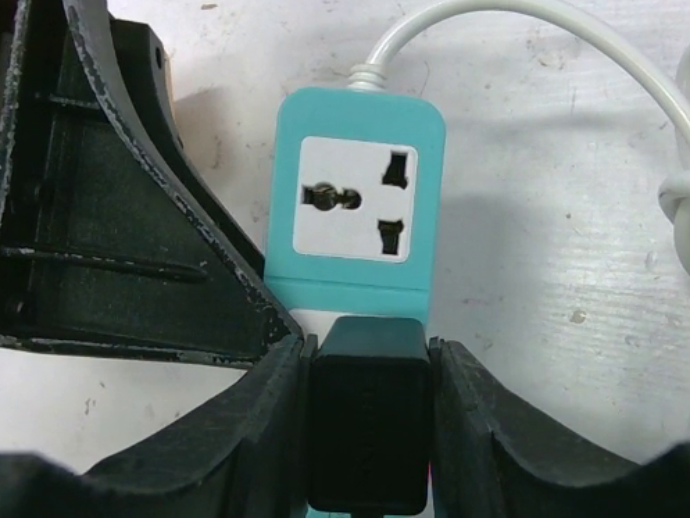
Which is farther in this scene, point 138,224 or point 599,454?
point 138,224

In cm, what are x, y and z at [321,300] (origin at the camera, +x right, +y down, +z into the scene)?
(-0.6, 1.2, 17.2)

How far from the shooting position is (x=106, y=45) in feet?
0.523

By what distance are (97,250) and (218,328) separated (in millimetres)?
38

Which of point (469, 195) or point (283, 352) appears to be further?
point (469, 195)

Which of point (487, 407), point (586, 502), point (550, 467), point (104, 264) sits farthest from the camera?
point (104, 264)

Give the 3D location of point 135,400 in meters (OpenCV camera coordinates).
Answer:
(-0.111, 0.075, 0.324)

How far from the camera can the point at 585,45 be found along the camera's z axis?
0.238 meters

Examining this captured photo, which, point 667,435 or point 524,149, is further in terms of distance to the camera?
point 524,149

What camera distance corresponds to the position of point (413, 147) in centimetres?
17.1

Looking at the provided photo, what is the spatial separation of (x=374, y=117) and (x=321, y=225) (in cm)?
3.4

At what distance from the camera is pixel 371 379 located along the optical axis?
0.123 m

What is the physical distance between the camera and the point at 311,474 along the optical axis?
0.125 m

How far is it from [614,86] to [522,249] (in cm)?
7.2

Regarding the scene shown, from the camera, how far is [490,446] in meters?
0.080

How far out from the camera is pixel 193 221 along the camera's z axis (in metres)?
0.163

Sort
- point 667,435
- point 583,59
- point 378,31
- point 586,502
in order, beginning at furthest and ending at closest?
point 378,31, point 583,59, point 667,435, point 586,502

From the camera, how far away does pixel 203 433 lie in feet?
0.282

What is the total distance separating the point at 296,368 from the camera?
124 mm

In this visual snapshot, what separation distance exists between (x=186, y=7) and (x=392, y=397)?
12.58 inches

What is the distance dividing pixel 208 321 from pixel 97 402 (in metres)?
0.208

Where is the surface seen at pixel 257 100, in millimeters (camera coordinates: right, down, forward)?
(-45, -83, 323)

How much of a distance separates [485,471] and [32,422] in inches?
14.06
